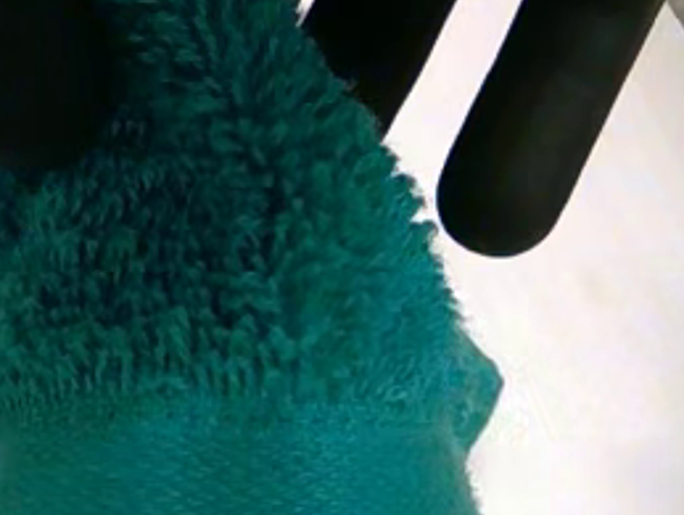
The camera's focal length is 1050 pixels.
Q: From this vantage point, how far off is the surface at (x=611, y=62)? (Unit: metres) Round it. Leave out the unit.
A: 0.14
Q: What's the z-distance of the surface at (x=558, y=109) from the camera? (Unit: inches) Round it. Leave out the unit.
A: 5
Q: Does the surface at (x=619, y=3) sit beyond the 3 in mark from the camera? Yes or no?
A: yes
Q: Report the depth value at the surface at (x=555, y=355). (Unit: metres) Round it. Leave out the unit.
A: 0.33
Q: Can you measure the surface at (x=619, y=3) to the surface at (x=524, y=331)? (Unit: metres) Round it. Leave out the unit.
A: 0.19
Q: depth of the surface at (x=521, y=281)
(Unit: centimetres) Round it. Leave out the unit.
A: 33
